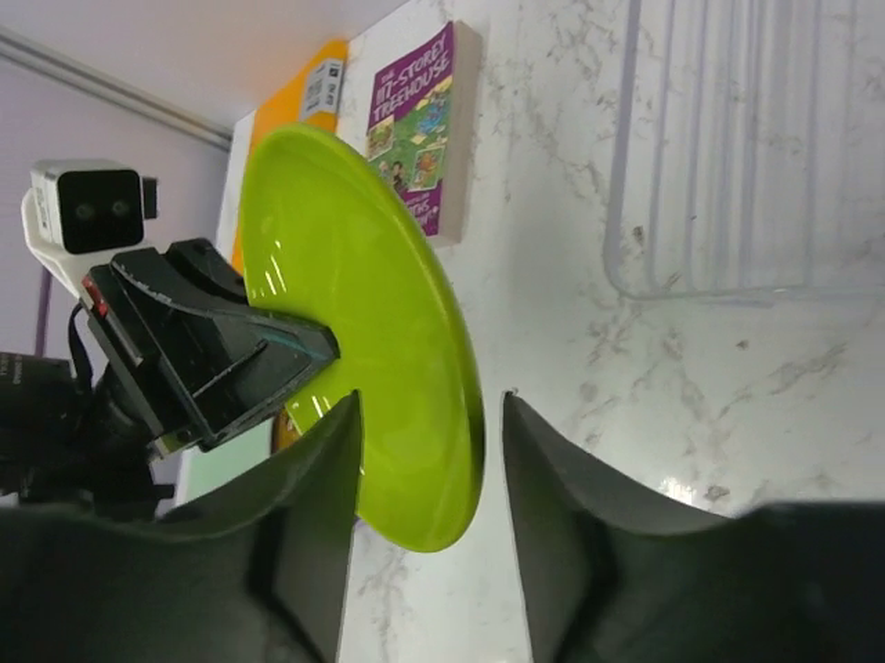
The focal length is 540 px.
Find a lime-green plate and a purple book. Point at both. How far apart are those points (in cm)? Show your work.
Lime-green plate: pixel (336, 254), depth ≈ 19.8 cm
Purple book: pixel (419, 111), depth ≈ 49.3 cm
Offset across the image ≈ 17.5 cm
Depth offset = 49.3 - 19.8 = 29.5 cm
Distance = √(offset across the image² + depth offset²) = √(17.5² + 29.5²) = 34.3 cm
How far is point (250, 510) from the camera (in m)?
0.075
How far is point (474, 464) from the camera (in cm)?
14.5
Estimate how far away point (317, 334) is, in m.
0.221
